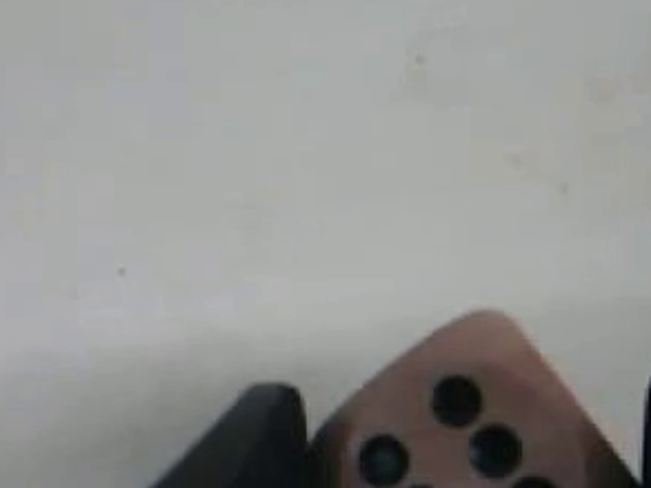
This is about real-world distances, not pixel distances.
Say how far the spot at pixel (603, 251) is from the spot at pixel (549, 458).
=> ~5.8 in
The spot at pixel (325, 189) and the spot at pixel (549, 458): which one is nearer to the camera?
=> the spot at pixel (549, 458)
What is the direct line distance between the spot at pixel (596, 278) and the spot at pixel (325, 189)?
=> ~2.4 in
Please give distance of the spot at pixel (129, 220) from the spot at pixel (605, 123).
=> ~4.1 in
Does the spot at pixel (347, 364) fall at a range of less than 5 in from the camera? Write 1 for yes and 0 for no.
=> 0
